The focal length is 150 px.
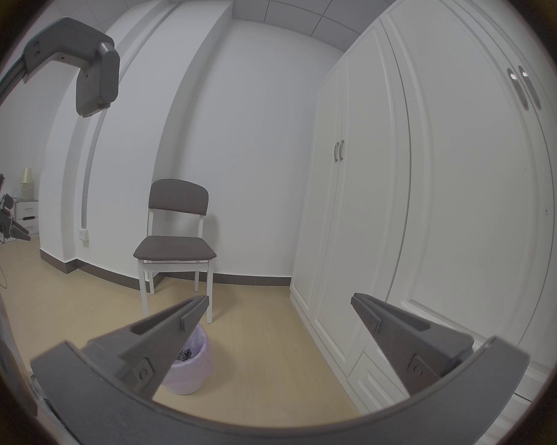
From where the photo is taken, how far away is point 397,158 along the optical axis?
0.396 m

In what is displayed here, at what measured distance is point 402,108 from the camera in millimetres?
351

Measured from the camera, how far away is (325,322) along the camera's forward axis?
66.5cm

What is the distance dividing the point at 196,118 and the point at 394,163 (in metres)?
1.395

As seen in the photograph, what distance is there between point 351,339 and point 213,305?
849 mm

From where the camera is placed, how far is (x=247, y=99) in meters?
1.112

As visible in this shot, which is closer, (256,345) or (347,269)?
(347,269)

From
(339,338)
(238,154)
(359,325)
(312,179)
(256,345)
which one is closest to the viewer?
(359,325)

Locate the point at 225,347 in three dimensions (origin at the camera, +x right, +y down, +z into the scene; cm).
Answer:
(-26.0, 61.8, 61.8)

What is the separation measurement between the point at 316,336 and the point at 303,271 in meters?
0.406

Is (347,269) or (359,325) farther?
(347,269)

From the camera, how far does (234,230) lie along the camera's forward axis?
4.032 feet

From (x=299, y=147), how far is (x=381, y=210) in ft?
3.397

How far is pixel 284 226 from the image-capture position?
1326 millimetres

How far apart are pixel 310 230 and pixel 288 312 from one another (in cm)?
59.5

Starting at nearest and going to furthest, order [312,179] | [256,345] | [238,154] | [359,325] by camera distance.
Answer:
[359,325] → [256,345] → [312,179] → [238,154]

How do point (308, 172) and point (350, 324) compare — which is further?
point (308, 172)

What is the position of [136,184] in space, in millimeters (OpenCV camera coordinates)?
(-910, -242, 765)

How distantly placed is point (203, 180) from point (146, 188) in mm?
432

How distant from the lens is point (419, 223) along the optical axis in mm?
325

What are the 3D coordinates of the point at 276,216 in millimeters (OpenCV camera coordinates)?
(-16, -50, 1299)

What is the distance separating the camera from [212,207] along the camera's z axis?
45.91 inches

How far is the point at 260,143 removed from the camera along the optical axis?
3.907ft
